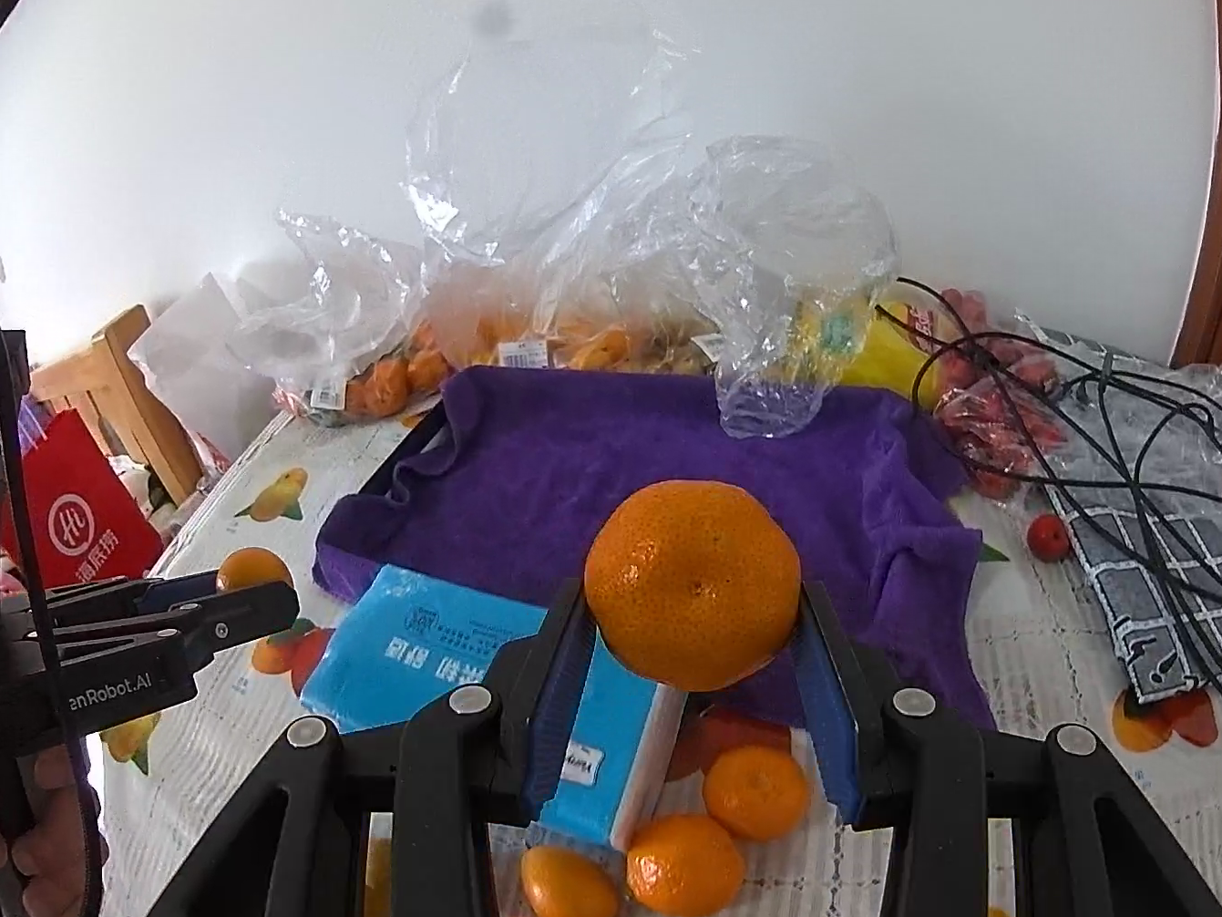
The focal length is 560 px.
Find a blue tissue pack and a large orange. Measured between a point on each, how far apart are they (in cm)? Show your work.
Blue tissue pack: pixel (415, 635), depth ≈ 20.6 cm
Large orange: pixel (693, 578), depth ≈ 10.2 cm
Gap in the image plane ≈ 12.8 cm
Depth gap = 20.6 - 10.2 = 10.4 cm
Distance = √(gap in the image plane² + depth gap²) = √(12.8² + 10.4²) = 16.5 cm
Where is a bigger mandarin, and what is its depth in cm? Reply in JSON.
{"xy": [683, 861], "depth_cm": 15.4}
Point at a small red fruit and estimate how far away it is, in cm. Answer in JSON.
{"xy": [1048, 540], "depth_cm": 27.4}
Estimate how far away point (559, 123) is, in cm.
30.1
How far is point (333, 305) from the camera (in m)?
0.351
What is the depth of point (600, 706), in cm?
18.3
